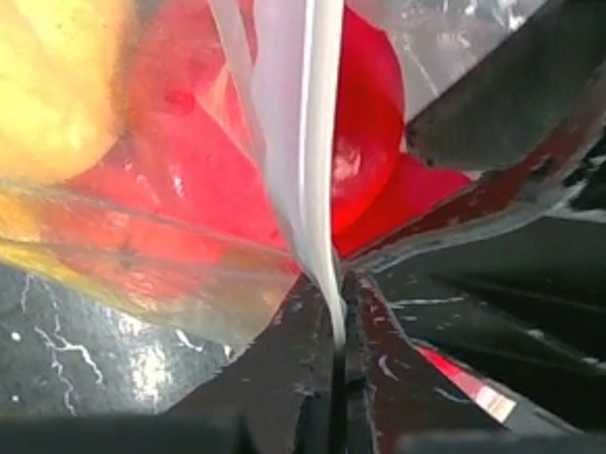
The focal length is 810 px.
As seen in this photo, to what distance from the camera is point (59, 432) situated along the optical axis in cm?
3.6

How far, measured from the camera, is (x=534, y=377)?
0.16m

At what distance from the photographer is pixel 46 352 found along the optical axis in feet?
1.27

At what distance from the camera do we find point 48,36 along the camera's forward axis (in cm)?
21.0

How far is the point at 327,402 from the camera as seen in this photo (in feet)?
0.29

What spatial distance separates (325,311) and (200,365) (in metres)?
0.31

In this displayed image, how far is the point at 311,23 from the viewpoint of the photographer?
0.13m

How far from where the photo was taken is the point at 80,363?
1.297ft

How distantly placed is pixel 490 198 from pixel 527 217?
1.3 centimetres

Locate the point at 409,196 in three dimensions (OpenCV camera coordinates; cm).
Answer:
(3.0, -0.9, 22.8)

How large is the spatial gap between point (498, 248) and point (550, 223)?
0.042 ft

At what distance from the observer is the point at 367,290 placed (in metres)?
0.13

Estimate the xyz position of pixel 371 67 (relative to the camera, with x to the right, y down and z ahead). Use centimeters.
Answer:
(1.9, -4.3, 21.7)

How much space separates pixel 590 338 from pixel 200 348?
0.968 ft

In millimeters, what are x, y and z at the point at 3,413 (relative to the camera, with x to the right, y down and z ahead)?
(-136, 85, 385)

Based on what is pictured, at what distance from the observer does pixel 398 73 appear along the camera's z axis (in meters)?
0.22

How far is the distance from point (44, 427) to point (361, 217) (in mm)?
195
